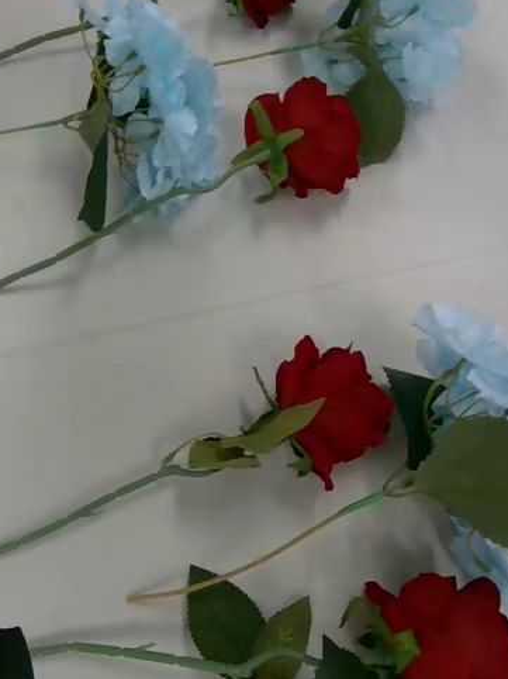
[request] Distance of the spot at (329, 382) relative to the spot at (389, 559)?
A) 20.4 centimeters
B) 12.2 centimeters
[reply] B) 12.2 centimeters
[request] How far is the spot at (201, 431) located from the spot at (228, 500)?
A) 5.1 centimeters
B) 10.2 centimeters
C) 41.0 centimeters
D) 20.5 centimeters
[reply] A) 5.1 centimeters
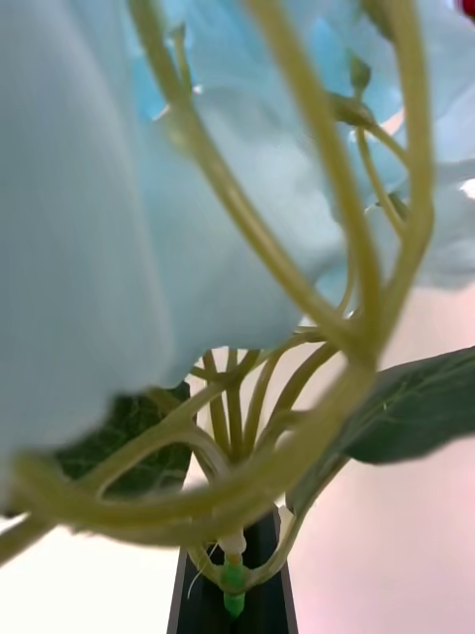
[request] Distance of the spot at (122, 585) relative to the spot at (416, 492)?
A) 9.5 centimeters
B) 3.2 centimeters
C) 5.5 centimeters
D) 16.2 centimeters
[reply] D) 16.2 centimeters
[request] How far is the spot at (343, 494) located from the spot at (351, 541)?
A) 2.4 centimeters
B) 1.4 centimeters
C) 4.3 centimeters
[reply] A) 2.4 centimeters
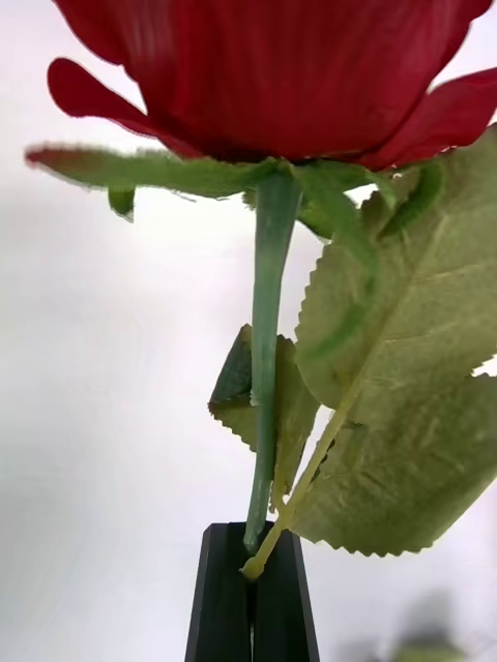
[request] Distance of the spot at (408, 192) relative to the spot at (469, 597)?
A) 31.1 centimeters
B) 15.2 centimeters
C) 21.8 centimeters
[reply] A) 31.1 centimeters
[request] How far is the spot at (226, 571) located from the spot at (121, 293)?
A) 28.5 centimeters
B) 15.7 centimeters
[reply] B) 15.7 centimeters
